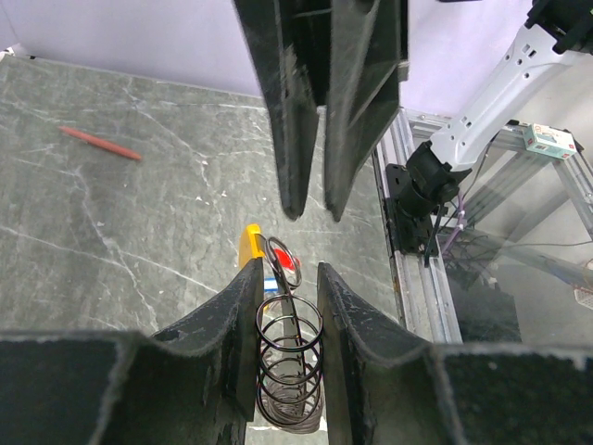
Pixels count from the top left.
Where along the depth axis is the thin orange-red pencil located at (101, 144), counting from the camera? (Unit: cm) 59.5 centimetres.
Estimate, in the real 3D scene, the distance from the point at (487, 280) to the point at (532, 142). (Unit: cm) It comes to 39.2 centimetres.
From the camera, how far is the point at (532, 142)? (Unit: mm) That's 869 millimetres.
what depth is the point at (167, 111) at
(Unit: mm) The depth is 675 millimetres.
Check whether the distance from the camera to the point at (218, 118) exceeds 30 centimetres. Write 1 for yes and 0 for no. 1
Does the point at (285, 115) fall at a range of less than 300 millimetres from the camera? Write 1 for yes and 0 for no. 1
